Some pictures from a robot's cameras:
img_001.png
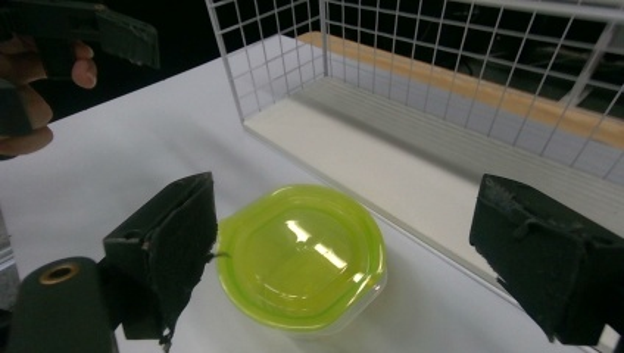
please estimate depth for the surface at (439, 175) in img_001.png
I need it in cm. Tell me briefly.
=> Roughly 30.3 cm from the viewpoint.
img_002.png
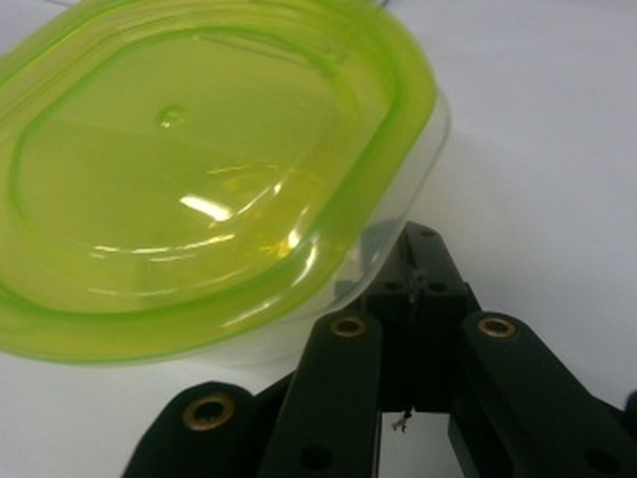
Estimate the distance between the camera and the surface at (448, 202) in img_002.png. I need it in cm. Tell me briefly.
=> Its depth is about 14.3 cm.
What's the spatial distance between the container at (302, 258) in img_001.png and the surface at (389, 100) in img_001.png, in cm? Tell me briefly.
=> Straight line: 26.6 cm.
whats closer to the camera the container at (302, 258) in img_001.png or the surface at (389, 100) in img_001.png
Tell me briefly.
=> The closer one is the container at (302, 258) in img_001.png.
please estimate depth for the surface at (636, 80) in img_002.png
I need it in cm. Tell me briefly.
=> I'd say 16.0 cm.
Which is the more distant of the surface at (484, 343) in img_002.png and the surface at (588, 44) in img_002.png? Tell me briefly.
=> Farther: the surface at (588, 44) in img_002.png
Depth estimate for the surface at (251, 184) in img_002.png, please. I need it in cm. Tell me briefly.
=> Roughly 14.1 cm.
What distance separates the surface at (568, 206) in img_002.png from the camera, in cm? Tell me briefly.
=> Roughly 13.6 cm from the viewpoint.
